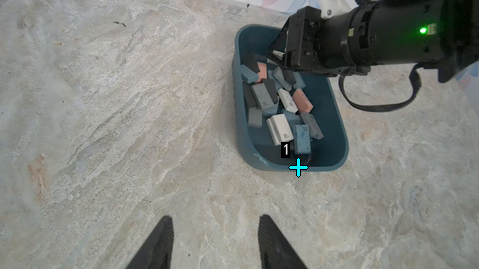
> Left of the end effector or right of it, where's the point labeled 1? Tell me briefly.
Aligning the TCP with the point labeled 1 requires a shift to the right.
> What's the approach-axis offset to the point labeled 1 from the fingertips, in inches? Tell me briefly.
The gripper's remaining advance to be level with the point labeled 1 is 5.1 inches.
